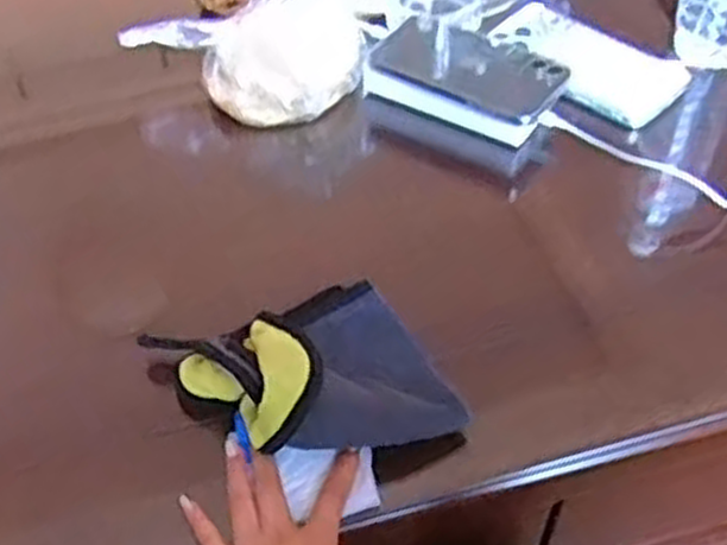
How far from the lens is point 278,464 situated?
0.571m

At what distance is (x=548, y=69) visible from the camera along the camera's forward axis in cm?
77.4

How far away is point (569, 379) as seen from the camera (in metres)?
1.016

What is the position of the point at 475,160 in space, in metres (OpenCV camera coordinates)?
(0.089, -0.087, 0.795)

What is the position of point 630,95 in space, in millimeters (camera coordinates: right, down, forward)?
(218, -142, 831)

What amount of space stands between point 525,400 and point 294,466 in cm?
52.6

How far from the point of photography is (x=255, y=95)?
78.0cm

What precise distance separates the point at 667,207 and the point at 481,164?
9.72 inches

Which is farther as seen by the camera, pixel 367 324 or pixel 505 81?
pixel 505 81

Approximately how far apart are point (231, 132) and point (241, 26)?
3.31 inches

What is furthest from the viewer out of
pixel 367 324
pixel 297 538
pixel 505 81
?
pixel 505 81

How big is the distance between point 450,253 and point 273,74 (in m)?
0.390

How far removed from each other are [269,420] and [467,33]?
418 mm

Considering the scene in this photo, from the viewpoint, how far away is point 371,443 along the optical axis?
57.2 cm

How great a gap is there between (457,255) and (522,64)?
1.103 ft

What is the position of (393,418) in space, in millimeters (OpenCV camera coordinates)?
(18, 91, 576)

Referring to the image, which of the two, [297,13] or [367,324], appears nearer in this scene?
[367,324]

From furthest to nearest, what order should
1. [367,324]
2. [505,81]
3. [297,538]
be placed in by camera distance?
[505,81]
[367,324]
[297,538]

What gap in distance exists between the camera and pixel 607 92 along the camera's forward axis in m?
0.843

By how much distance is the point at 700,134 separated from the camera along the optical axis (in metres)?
0.902

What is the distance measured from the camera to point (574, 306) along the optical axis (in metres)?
1.006

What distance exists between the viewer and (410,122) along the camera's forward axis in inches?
31.64
